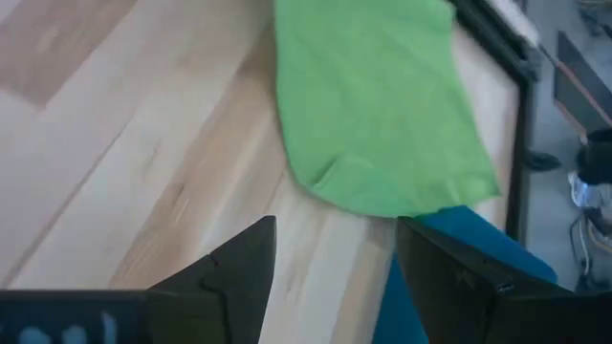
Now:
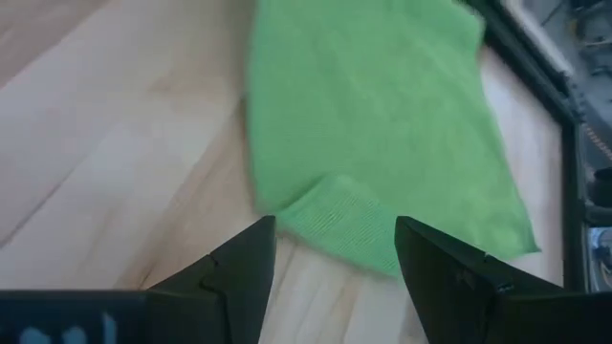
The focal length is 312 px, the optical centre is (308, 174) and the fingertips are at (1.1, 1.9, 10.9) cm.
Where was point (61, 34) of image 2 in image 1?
[103, 36]
